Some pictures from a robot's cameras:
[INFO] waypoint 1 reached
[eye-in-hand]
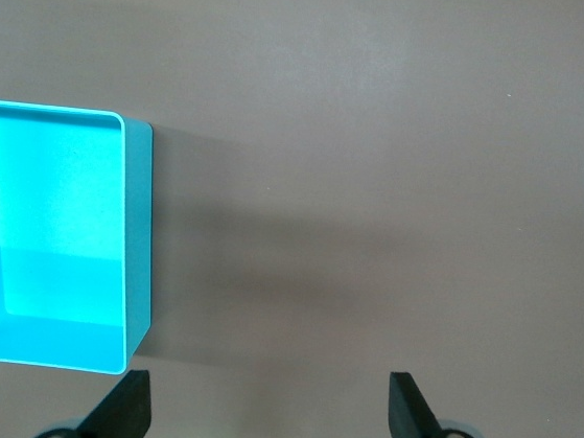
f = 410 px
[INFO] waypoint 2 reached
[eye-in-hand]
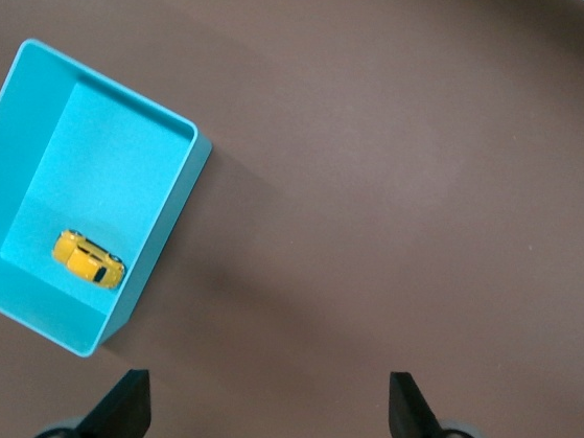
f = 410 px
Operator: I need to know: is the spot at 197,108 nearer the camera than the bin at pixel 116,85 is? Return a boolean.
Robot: false
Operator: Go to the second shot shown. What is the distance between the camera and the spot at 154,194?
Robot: 587 millimeters
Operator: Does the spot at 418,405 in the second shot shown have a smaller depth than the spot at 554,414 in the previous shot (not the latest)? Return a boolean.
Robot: true
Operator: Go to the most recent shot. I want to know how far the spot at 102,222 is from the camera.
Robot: 596 millimeters
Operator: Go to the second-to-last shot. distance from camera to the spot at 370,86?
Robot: 512 millimeters
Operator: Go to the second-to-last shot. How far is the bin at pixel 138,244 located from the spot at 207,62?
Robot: 248 millimeters
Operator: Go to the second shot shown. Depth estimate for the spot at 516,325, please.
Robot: 553 millimeters
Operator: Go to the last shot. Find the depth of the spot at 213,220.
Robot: 582 millimeters
